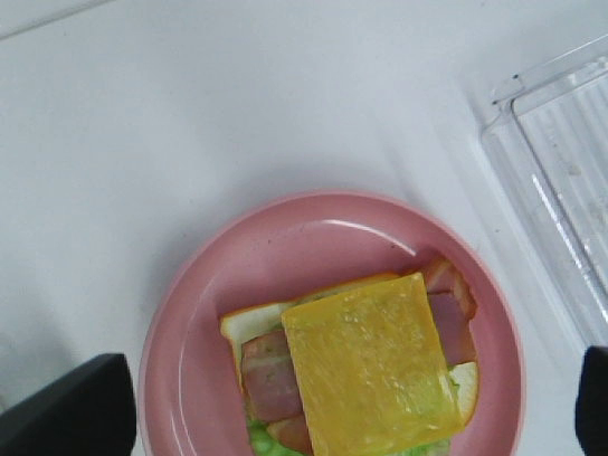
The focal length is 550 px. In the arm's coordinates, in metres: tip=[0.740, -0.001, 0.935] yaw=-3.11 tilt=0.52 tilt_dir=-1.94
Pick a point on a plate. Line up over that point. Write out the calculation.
Plate: at (304, 243)
Spot straight below the gripper: (275, 339)
Gap right in the picture: about 0.018 m
Gap up in the picture: about 0.053 m
Picture right, in the arm's axes = (cos(yaw), sin(yaw)) = (cos(-3.11), sin(-3.11)) = (-1.000, -0.032)
Picture up, in the arm's axes = (-sin(yaw), cos(yaw)) = (0.032, -1.000)
Move = gap right * picture right + gap up * picture up = 0.018 * (-1.000, -0.032) + 0.053 * (0.032, -1.000) = (-0.016, -0.054) m
Target = tip + move = (0.740, -0.001) + (-0.016, -0.054) = (0.724, -0.055) m
Length of the move = sqrt((-0.016)^2 + (-0.054)^2) = 0.056 m
Lined up before the move (within 0.02 m)? 0.056 >= 0.02, so no
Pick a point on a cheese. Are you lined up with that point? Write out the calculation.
Cheese: at (378, 393)
Spot straight below the gripper: (275, 339)
Gap right in the picture: about 0.056 m
Gap up in the picture: about -0.029 m
Picture right, in the arm's axes = (cos(yaw), sin(yaw)) = (cos(-3.11), sin(-3.11)) = (-1.000, -0.032)
Picture up, in the arm's axes = (-sin(yaw), cos(yaw)) = (0.032, -1.000)
Move = gap right * picture right + gap up * picture up = 0.056 * (-1.000, -0.032) + (-0.029) * (0.032, -1.000) = (-0.057, 0.027) m
Target = tip + move = (0.740, -0.001) + (-0.057, 0.027) = (0.683, 0.026) m
Length of the move = sqrt((-0.057)^2 + 0.027^2) = 0.063 m
Lined up (within 0.02 m)? 0.063 >= 0.02, so no
